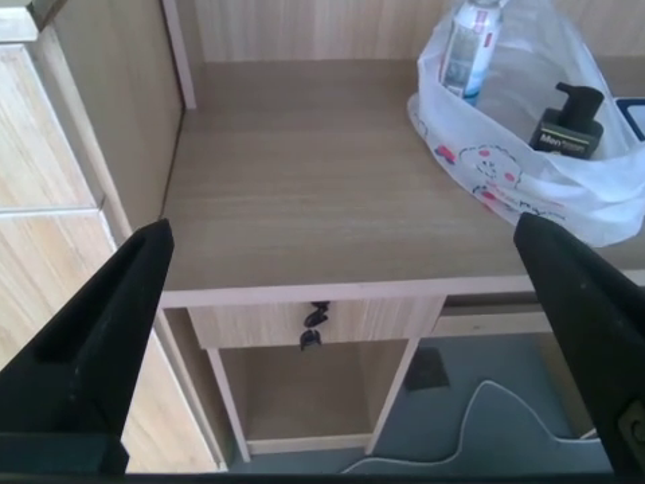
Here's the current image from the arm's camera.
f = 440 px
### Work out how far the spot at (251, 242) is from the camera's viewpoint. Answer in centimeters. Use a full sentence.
The distance between the lens and the spot at (251, 242) is 46.5 centimeters.

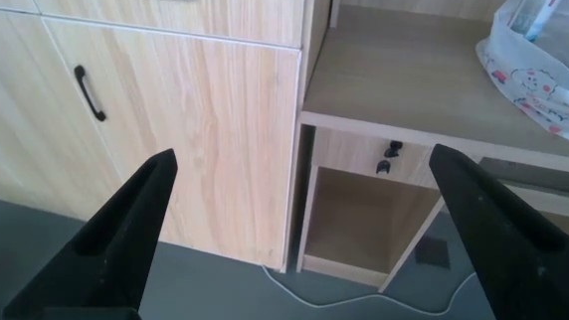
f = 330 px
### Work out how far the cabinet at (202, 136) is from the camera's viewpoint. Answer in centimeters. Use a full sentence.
The distance between the lens and the cabinet at (202, 136) is 65.3 centimeters.

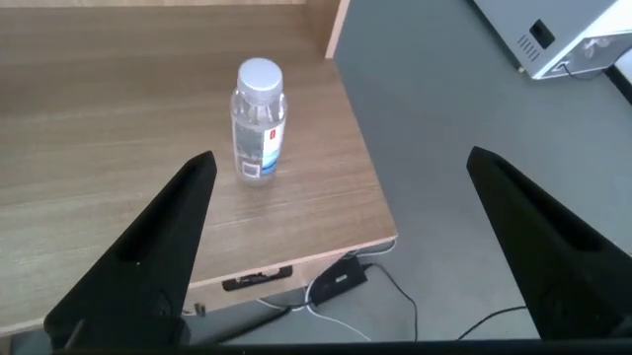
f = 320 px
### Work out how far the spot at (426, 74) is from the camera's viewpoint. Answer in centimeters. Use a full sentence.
The distance between the lens and the spot at (426, 74) is 167.0 centimeters.

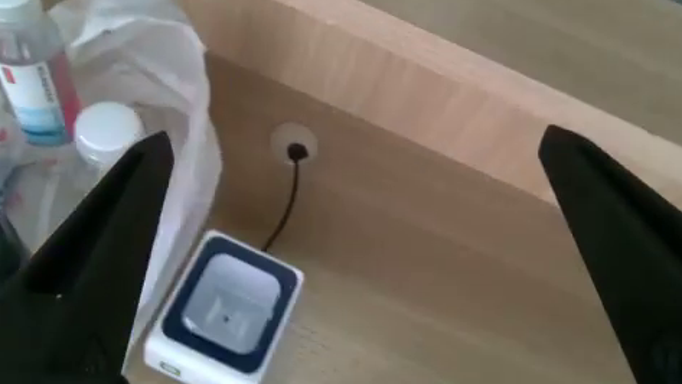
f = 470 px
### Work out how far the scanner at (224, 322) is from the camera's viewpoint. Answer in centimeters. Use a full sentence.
The distance between the lens and the scanner at (224, 322) is 37.9 centimeters.

